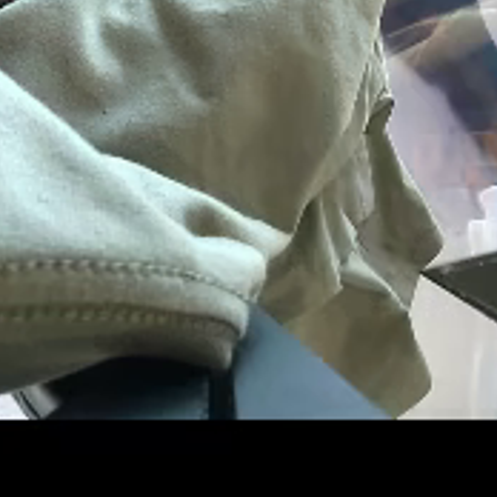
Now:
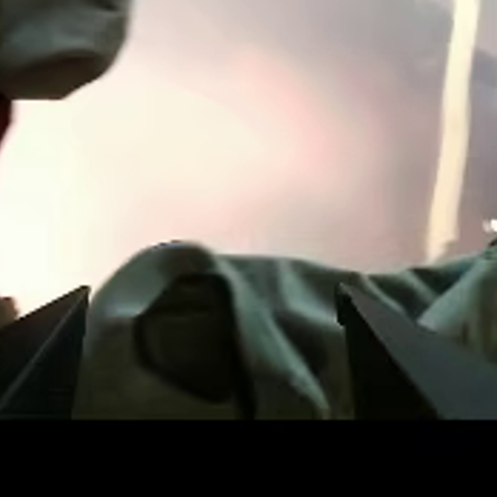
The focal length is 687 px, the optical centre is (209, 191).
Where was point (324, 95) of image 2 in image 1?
out of view
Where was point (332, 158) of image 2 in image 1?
out of view
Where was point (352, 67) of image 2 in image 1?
out of view
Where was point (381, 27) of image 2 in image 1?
out of view
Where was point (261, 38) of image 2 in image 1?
out of view
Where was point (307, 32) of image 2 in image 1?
out of view
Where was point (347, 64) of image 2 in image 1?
out of view
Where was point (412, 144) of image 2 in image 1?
out of view
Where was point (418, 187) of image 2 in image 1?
out of view
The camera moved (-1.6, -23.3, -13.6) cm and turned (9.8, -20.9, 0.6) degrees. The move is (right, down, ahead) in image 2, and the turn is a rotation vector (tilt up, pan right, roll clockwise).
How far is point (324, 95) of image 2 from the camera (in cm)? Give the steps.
Same point in image 1: out of view, so can't triangulate
Estimated depth ≈ 48.8 cm
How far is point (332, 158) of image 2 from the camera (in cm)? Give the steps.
Same point in image 1: out of view, so can't triangulate
Estimated depth ≈ 47.9 cm
